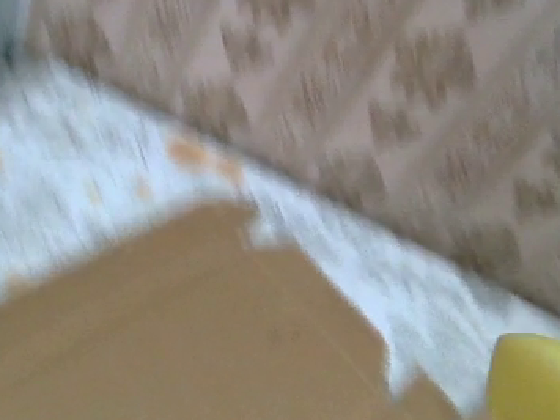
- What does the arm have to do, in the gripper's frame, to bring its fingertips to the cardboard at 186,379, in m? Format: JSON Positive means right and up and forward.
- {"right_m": -0.025, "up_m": -0.238, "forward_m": 0.221}
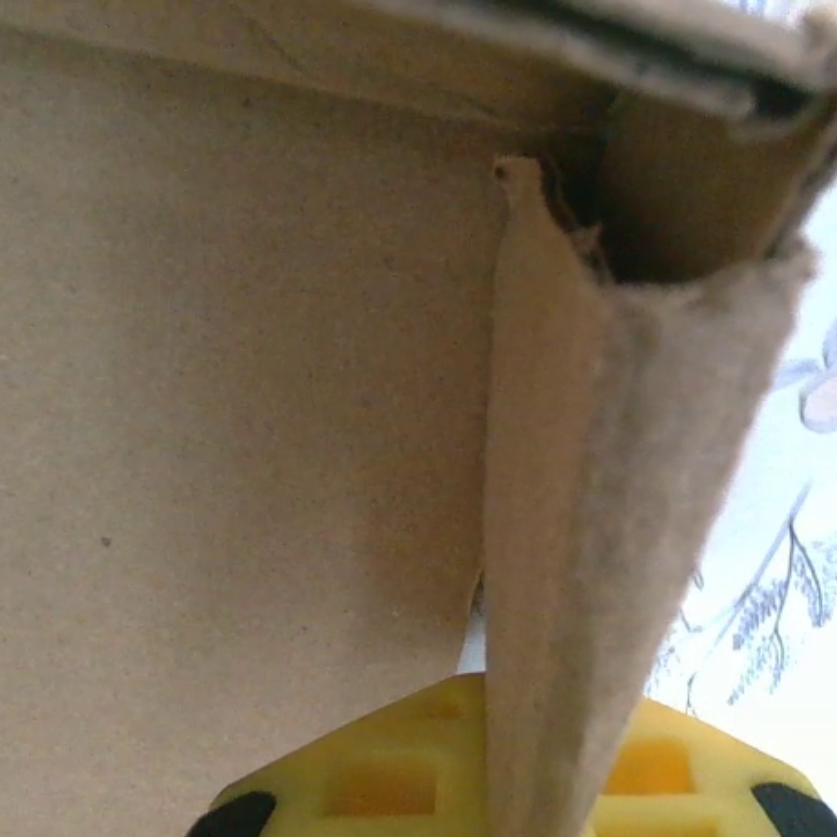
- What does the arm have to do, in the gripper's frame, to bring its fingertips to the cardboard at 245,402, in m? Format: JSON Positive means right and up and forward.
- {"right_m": -0.032, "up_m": 0.040, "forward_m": 0.009}
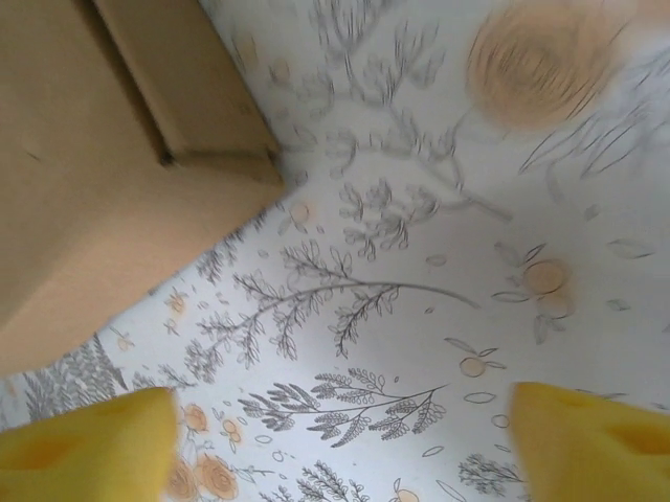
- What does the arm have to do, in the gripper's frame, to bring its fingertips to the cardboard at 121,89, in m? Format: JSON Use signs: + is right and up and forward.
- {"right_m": -0.067, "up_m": 0.064, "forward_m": 0.064}
